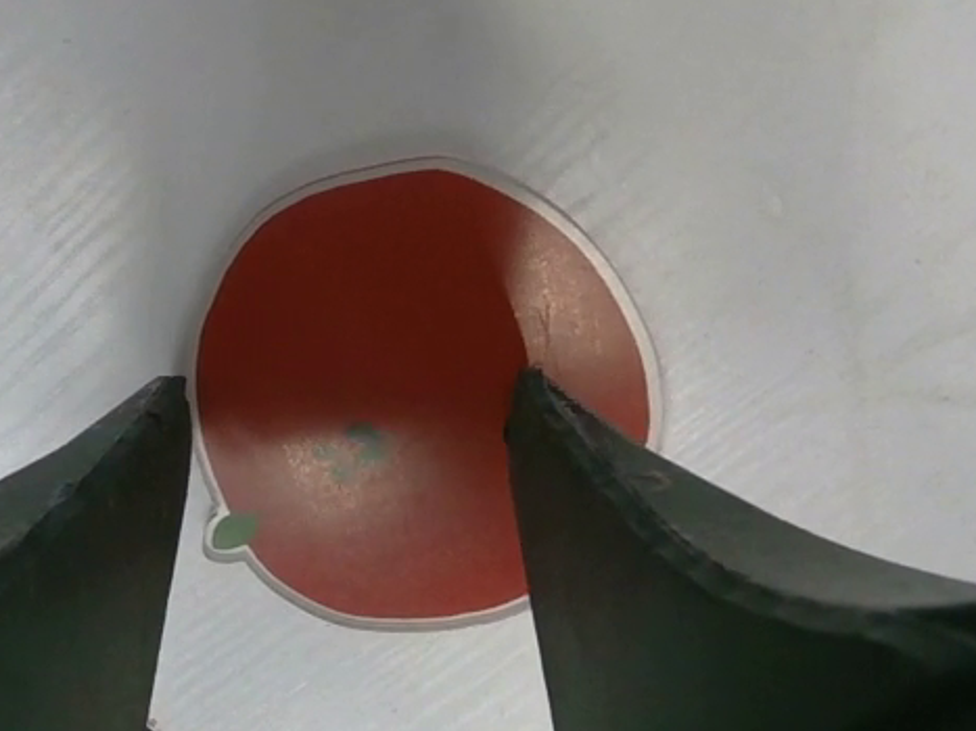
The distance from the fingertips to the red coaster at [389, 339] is 12 mm.
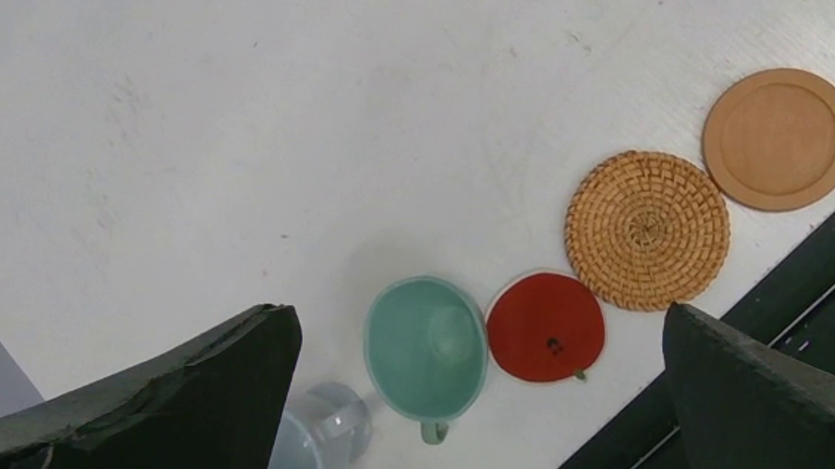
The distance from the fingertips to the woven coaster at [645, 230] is 300 mm.
